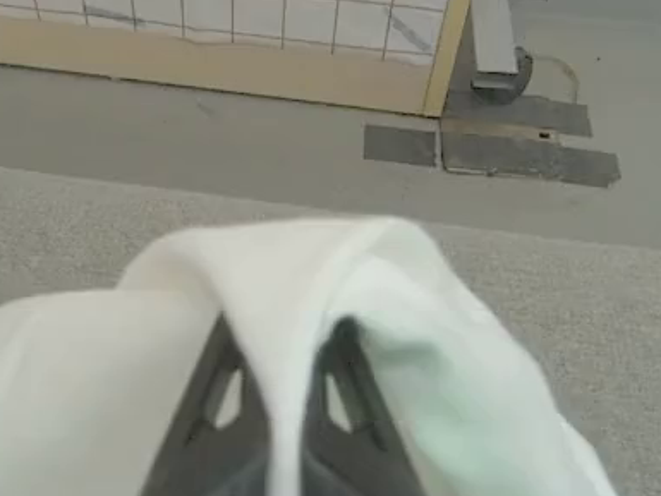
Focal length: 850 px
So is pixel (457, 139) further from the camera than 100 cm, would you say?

no

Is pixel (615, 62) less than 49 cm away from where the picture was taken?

no

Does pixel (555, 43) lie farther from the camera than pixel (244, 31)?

yes

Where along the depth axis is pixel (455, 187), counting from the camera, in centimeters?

roughly 80.1 cm

